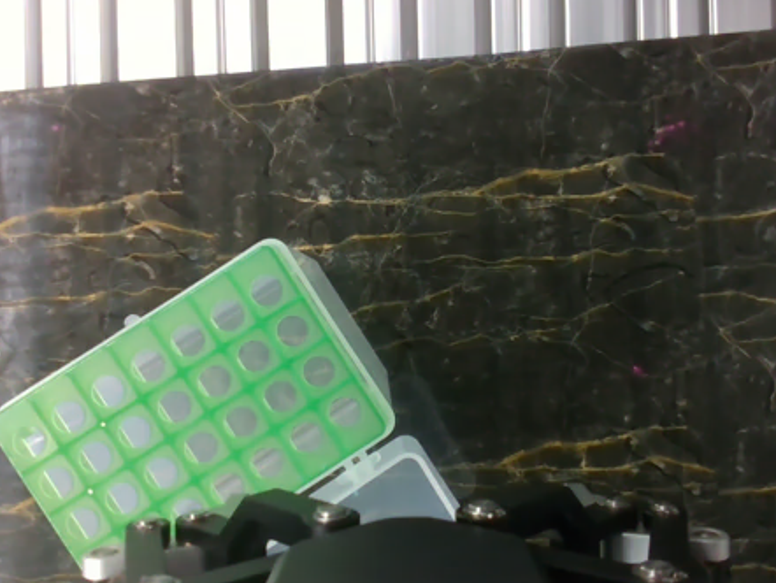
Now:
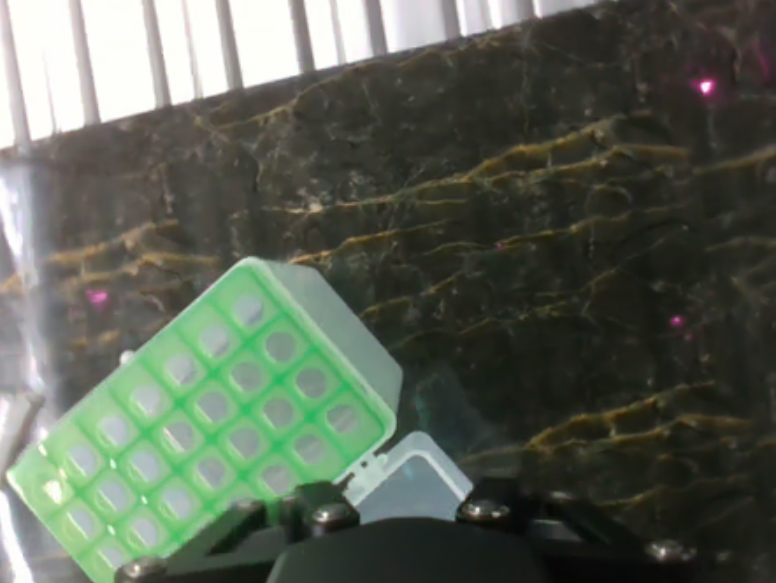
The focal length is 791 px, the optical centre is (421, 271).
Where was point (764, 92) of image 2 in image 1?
[772, 153]
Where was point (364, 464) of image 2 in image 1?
[356, 460]
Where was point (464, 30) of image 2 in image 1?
[494, 48]
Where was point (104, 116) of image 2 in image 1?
[122, 76]
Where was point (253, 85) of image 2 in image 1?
[279, 69]
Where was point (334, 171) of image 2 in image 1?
[348, 166]
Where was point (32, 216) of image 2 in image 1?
[32, 165]
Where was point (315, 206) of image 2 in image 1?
[324, 198]
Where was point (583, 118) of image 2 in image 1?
[598, 152]
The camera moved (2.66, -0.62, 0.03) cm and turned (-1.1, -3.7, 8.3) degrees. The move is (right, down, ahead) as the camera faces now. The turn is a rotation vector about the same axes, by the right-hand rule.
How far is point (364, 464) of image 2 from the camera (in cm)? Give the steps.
In image 1: (356, 460)
Lens distortion: small
Without the rotation = (356, 460) rotated by (1.1, 3.7, -8.3) degrees = (434, 447)
Shift in x = 434 - 364 = 70 px
Pixels from centre = 434 - 421 = 13 px
Depth = (focal length * move right - pixels from centre * move ahead) / shift = (791 * 2.66 - 13 * 0.03) / 70 = (2104.06 - 0.39) / 70 = 2103.67 / 70 = 30.1 cm
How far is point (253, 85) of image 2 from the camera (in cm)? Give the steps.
In image 1: (279, 69)
Lens distortion: small
Without the rotation = (279, 69) rotated by (1.1, 3.7, -8.3) degrees = (302, 74)
Shift in x = 302 - 253 = 49 px
Pixels from centre = 302 - 421 = -119 px
Depth = (focal length * move right - pixels from centre * move ahead) / shift = (791 * 2.66 - (-119) * 0.03) / 49 = (2104.06 - (-3.57)) / 49 = 2107.63 / 49 = 43.0 cm
